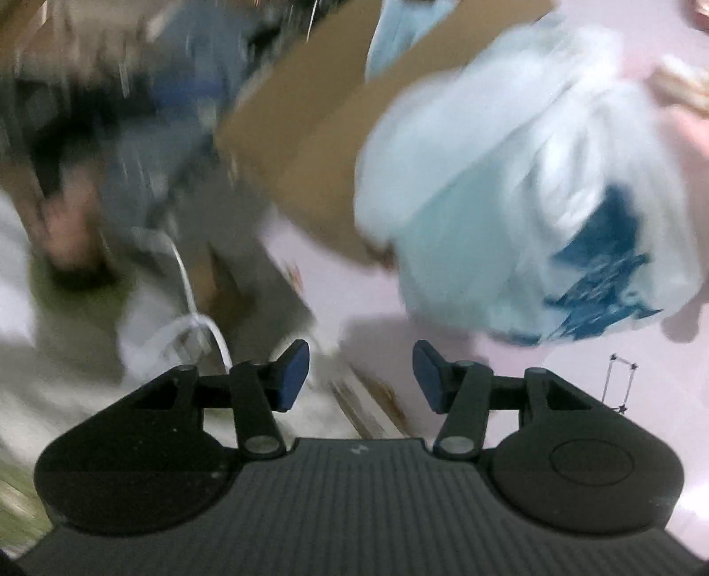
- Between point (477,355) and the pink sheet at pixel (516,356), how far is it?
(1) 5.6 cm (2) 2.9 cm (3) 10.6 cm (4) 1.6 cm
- (2) 2.9 cm
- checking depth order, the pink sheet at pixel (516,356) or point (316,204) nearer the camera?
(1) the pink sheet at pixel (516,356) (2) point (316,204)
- (1) the pink sheet at pixel (516,356)
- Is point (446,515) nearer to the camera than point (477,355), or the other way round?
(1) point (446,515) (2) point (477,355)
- (1) point (446,515)
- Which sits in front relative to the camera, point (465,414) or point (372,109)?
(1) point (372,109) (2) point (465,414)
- (2) point (465,414)
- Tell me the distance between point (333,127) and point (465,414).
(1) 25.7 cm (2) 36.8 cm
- (1) 25.7 cm
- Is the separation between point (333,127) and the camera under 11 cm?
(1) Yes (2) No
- (2) No
